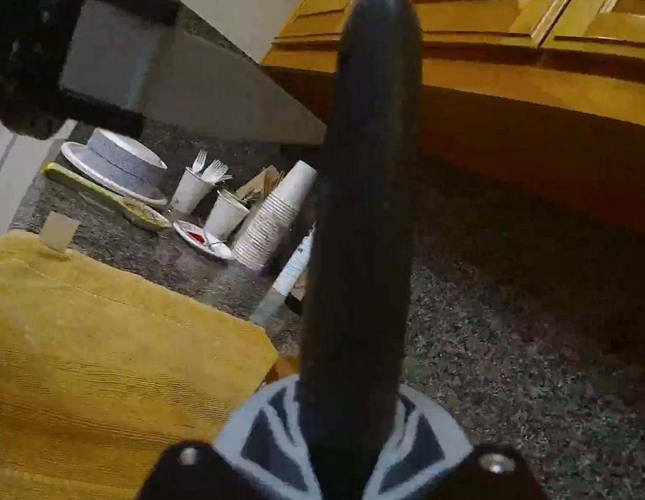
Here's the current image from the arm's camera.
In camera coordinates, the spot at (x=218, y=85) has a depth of 11.9 centimeters.
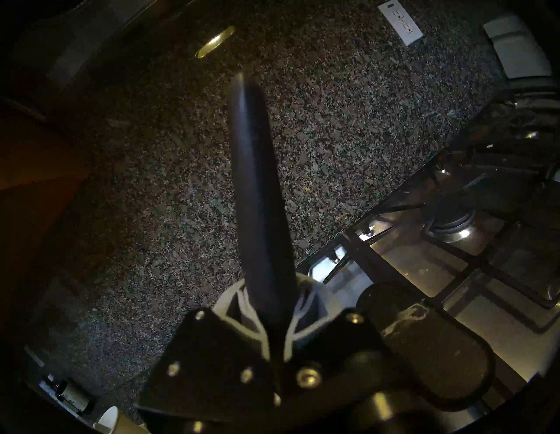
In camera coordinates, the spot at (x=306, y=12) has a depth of 36.7 centimeters.
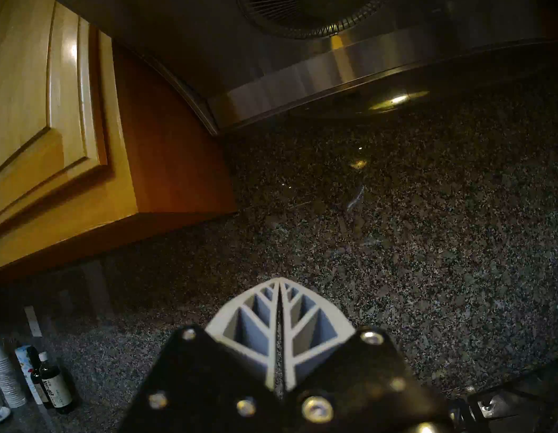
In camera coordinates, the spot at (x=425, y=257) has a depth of 44.9 centimeters.
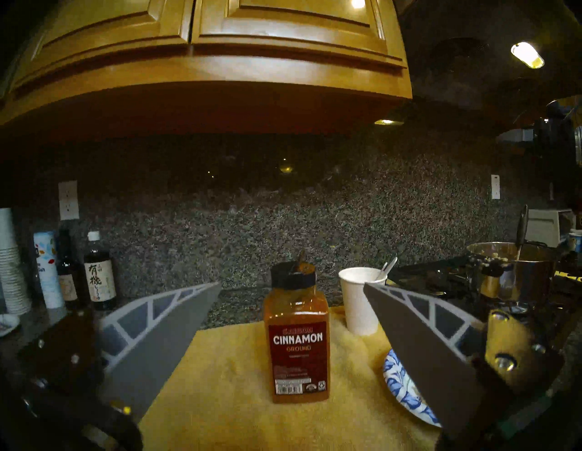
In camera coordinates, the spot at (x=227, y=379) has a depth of 28.8 centimeters.
